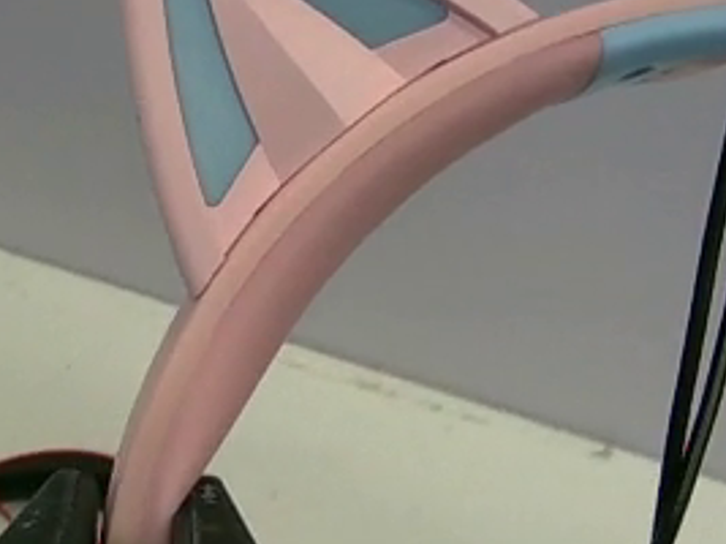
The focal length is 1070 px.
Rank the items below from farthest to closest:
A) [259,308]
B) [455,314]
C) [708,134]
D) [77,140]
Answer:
[455,314] > [77,140] > [708,134] > [259,308]

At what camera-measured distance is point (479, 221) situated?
0.61 meters

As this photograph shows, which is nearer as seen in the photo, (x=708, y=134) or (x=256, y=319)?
(x=256, y=319)

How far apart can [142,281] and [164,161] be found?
1.831 feet

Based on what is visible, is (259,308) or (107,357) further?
(107,357)

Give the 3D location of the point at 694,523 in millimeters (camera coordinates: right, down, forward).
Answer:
(203, 157, 689)

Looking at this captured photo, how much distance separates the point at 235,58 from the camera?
139mm

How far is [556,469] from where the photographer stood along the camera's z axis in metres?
0.69

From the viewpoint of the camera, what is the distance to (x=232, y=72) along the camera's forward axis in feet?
0.46

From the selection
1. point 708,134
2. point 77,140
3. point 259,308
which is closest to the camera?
point 259,308

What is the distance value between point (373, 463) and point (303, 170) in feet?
1.75

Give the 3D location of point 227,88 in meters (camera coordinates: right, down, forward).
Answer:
(-0.018, -0.024, 0.139)

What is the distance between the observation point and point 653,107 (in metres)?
0.55

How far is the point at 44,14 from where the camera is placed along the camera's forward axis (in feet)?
1.83

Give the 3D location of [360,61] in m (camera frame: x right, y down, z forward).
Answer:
(-0.001, -0.026, 0.140)

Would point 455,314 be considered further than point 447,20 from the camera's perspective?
Yes

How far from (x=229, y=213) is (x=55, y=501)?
42mm

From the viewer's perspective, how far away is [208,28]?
140 millimetres

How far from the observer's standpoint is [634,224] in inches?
23.46

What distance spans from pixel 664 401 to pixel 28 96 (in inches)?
16.59

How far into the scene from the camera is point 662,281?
2.030 ft

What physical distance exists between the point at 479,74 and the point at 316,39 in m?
0.02

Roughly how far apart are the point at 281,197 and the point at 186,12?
2.8cm
